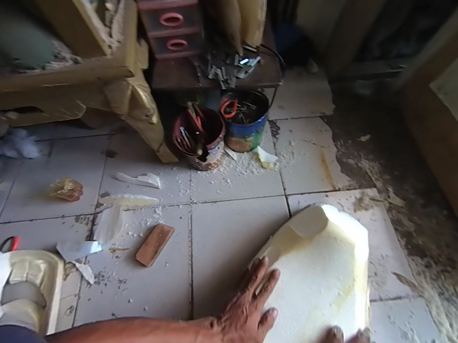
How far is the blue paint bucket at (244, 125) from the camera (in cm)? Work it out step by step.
Edge pixels: (243, 90), (243, 153)
True size: about 20.8 cm
Size in pixels = 153 - 90 = 63 px
Focal length: about 190 px
Distance from the camera = focal length * true size / size in pixels = 190 * 20.8 / 63 = 62.7 cm
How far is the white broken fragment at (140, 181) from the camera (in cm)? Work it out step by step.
Edge pixels: (114, 174), (160, 183)
True size: about 15.4 cm
Size in pixels = sqrt((160 - 114)^2 + (183 - 174)^2) = 47 px
Distance from the camera = focal length * true size / size in pixels = 190 * 15.4 / 47 = 62.3 cm
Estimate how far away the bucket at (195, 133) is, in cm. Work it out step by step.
Edge pixels: (196, 105), (197, 170)
True size: about 20.3 cm
Size in pixels = sqrt((197 - 196)^2 + (170 - 105)^2) = 65 px
Distance from the camera = focal length * true size / size in pixels = 190 * 20.3 / 65 = 59.3 cm
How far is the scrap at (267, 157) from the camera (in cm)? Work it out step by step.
Edge pixels: (255, 149), (276, 162)
True size: about 8.4 cm
Size in pixels = sqrt((276 - 255)^2 + (162 - 149)^2) = 25 px
Distance from the camera = focal length * true size / size in pixels = 190 * 8.4 / 25 = 63.8 cm
